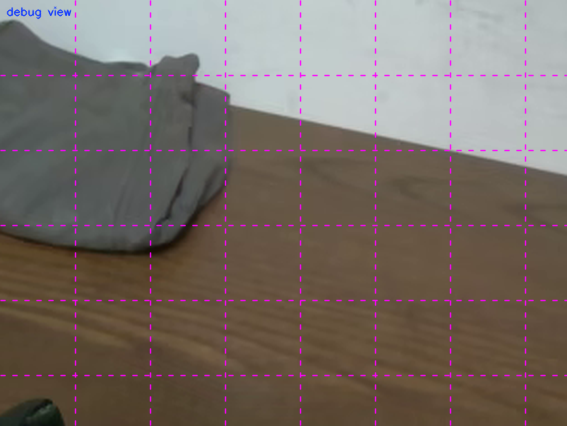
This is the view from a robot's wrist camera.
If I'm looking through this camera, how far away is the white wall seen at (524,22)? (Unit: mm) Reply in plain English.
The range from the camera to the white wall seen at (524,22) is 518 millimetres.
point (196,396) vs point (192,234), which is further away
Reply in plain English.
Comparing how far point (196,396) and point (192,234) are from the camera, the farther is point (192,234).
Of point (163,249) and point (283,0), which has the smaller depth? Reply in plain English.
Of point (163,249) and point (283,0), the lower depth value goes to point (163,249).
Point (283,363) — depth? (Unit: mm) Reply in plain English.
The z-distance from the camera to point (283,363) is 324 millimetres.
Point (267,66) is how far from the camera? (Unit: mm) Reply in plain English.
The depth of point (267,66) is 573 millimetres.
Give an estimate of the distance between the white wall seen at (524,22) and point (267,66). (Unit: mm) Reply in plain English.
The 3D distance between the white wall seen at (524,22) and point (267,66) comes to 243 millimetres.
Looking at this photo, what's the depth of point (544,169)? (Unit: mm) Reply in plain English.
Point (544,169) is at a depth of 584 millimetres.
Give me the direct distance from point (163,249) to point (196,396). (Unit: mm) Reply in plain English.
The real-world distance between point (163,249) and point (196,396) is approximately 122 millimetres.
